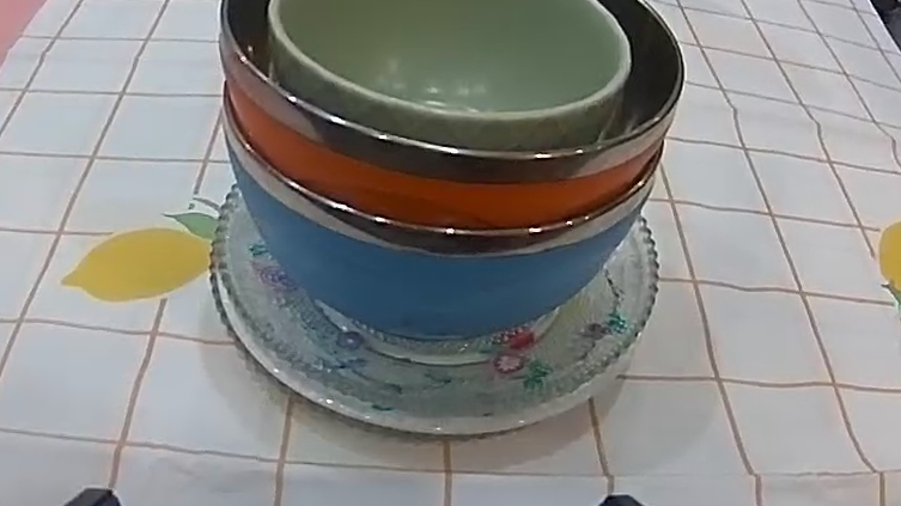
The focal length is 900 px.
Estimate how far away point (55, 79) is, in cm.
41.1
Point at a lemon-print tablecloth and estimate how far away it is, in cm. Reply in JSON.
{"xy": [734, 158], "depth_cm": 39.8}
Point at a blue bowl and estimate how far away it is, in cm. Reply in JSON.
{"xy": [408, 269], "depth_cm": 22.4}
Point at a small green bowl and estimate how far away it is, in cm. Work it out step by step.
Location: (446, 62)
Edge pixels: (267, 23), (630, 68)
Size in the image = √((630 - 267)² + (68 - 23)²) = 366 px
Real size ≈ 9.5 cm
Distance = focal length × real size / size in the image = 900 × 9.5 / 366 = 23.4 cm
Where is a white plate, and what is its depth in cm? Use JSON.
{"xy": [436, 418], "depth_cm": 26.2}
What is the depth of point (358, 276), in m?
0.233
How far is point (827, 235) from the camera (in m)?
0.366
